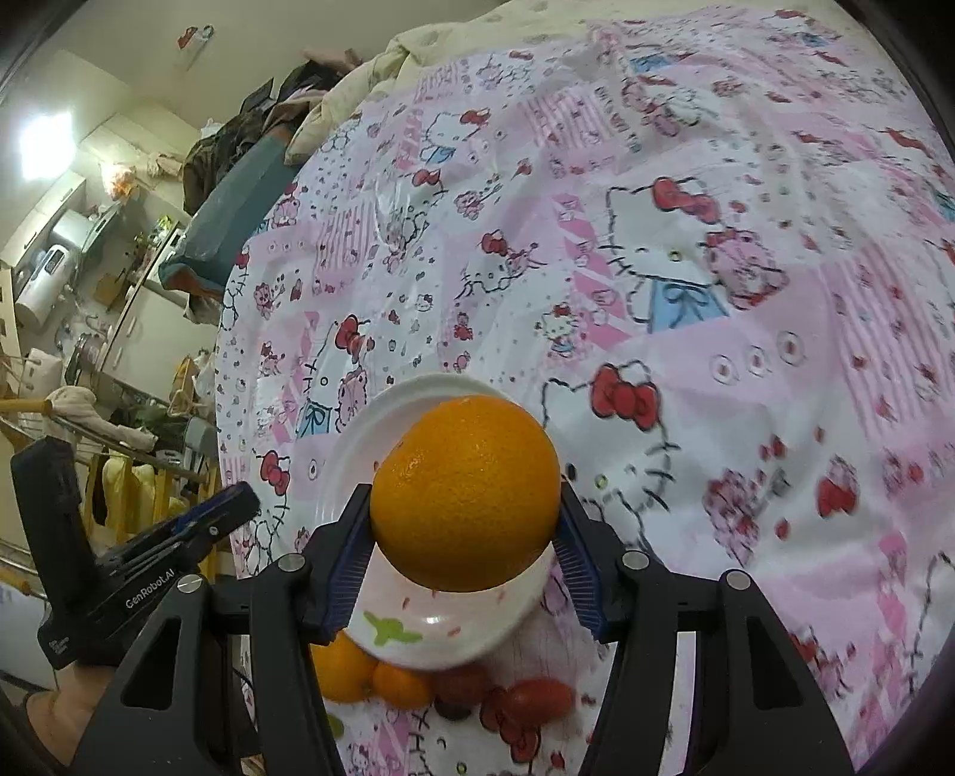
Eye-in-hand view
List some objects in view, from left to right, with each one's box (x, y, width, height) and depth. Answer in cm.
1. white plate: [316, 373, 237, 297], 21.3 cm
2. red tomato: [434, 663, 59, 44], 16.7 cm
3. red tomato: [501, 678, 74, 50], 13.9 cm

